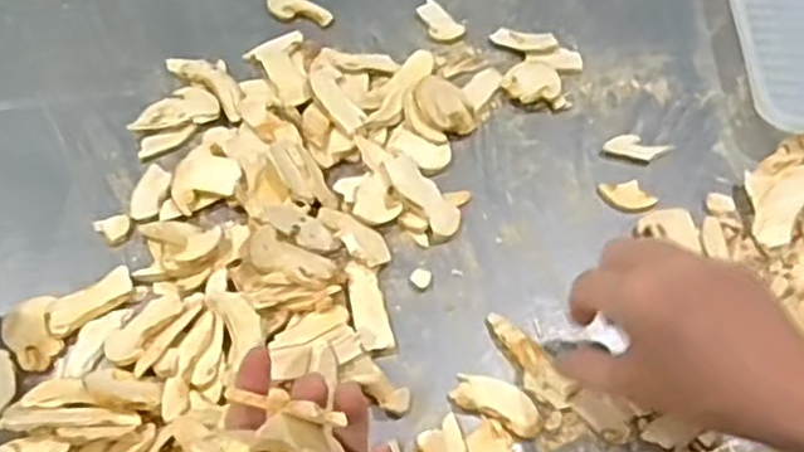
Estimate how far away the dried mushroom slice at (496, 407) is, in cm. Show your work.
Edge pixels: (456, 383), (542, 425)
Physical span ≈ 5.2 cm
Span in pixels = √((542 − 456)² + (425 − 383)²) = 96 px
Focal length ≈ 800 px
Depth = focal length × physical span / span in pixels = 800 × 5.2 / 96 = 43.3 cm
